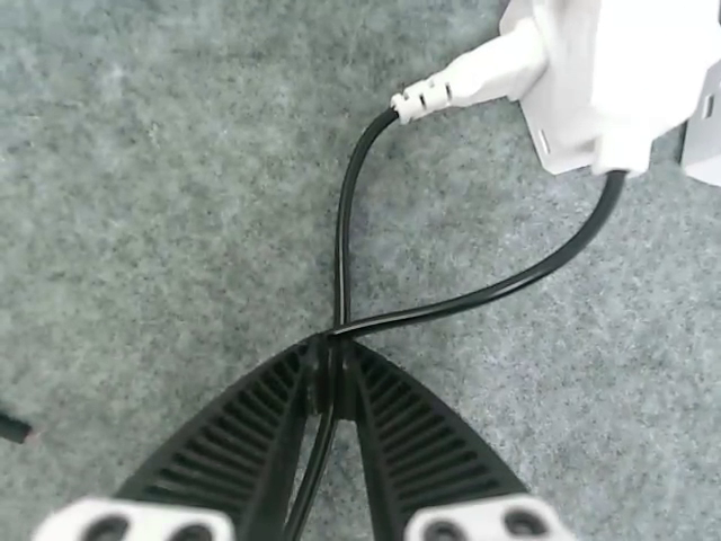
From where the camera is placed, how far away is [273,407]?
0.10 meters

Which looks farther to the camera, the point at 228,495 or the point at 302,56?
the point at 302,56

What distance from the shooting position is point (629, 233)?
15.3 centimetres

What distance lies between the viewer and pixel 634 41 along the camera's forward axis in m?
0.10

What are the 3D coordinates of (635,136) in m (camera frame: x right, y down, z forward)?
(0.056, -0.028, 0.108)

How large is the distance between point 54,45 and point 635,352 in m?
0.18

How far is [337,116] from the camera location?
0.463 ft

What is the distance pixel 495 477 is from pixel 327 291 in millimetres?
68

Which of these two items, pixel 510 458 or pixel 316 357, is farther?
pixel 510 458

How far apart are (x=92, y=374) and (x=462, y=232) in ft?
0.34

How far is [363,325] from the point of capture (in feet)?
0.41

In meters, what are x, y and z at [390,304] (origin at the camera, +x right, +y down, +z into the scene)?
(0.005, 0.009, 0.140)

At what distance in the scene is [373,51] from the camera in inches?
5.67

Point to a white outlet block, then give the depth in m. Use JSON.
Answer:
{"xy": [614, 79], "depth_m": 0.102}

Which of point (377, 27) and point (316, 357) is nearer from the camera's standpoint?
point (316, 357)

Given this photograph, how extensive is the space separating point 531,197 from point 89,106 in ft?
0.40

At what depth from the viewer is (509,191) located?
148 millimetres

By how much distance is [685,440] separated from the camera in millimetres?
152
